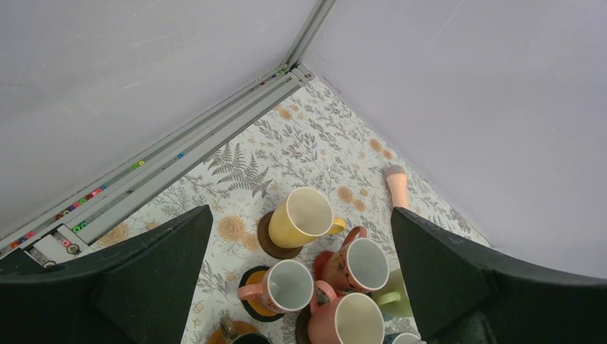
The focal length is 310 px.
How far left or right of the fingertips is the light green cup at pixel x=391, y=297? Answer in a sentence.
The side offset from the fingertips to the light green cup at pixel x=391, y=297 works out to 13.9 centimeters to the right.
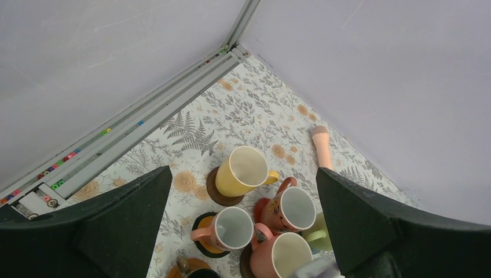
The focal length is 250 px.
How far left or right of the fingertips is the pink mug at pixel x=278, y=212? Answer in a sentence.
The side offset from the fingertips to the pink mug at pixel x=278, y=212 works out to 6.0 centimeters to the right.
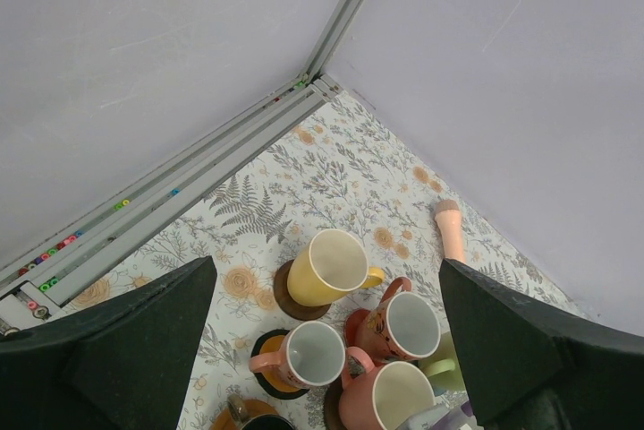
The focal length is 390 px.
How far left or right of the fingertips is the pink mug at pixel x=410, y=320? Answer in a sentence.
The side offset from the fingertips to the pink mug at pixel x=410, y=320 works out to 10.7 centimeters to the right.
